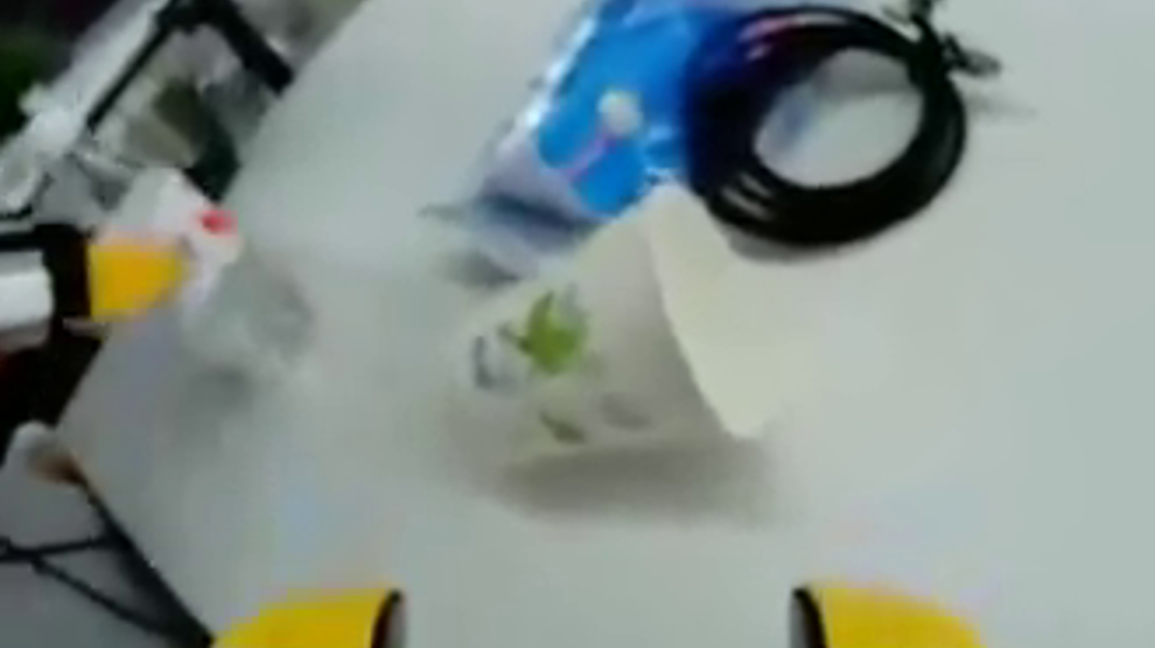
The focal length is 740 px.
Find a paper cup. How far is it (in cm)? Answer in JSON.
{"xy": [635, 348], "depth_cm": 18.1}
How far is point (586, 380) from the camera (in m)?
0.189
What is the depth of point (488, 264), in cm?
32.4
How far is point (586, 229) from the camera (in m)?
0.282
